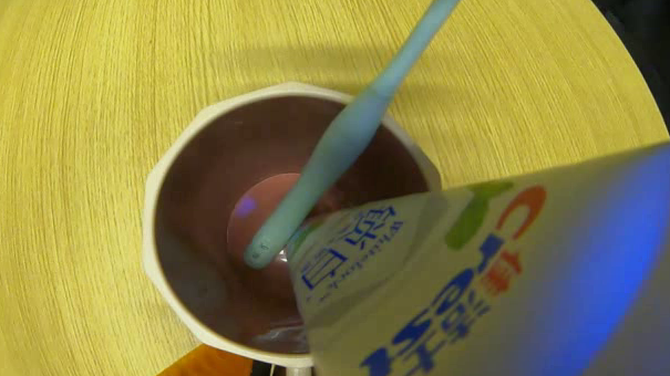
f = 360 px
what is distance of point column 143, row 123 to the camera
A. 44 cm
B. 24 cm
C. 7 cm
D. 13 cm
B
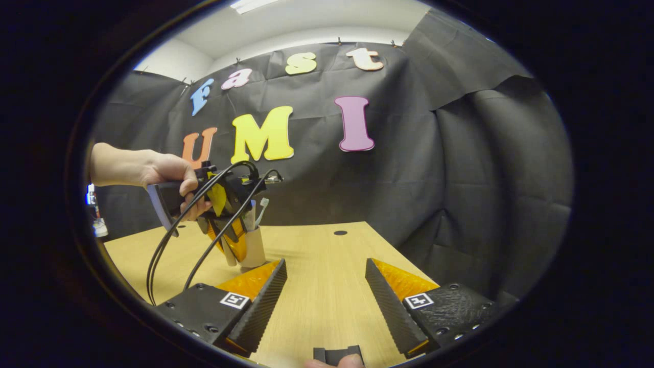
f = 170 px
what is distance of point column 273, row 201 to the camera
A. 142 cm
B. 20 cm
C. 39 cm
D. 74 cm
D
